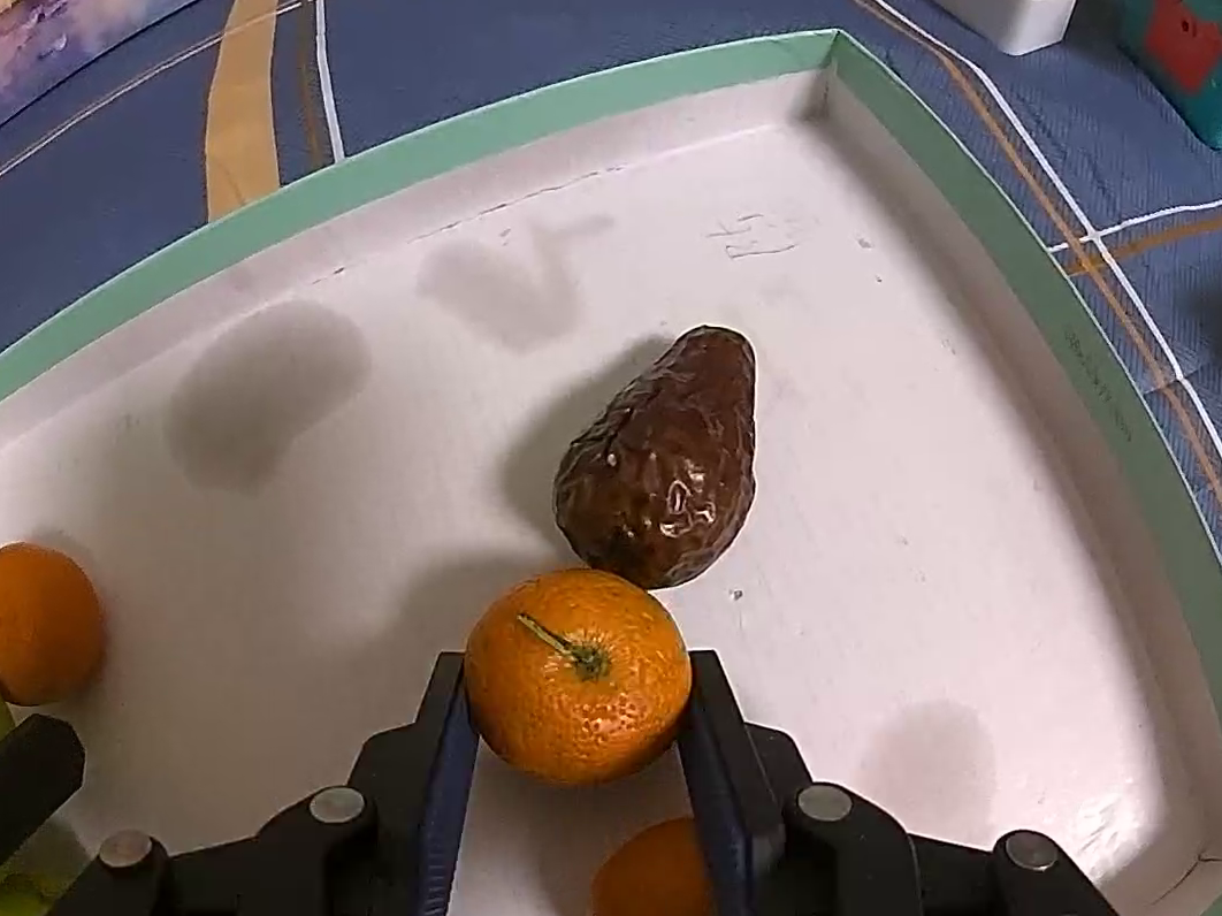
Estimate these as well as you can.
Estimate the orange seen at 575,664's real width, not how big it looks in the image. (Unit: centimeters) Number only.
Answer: 3.4
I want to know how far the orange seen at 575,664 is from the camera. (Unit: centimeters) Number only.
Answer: 10.0
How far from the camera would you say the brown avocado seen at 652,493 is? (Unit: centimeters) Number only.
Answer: 11.2
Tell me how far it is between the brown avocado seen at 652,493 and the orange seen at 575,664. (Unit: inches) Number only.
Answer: 1.2
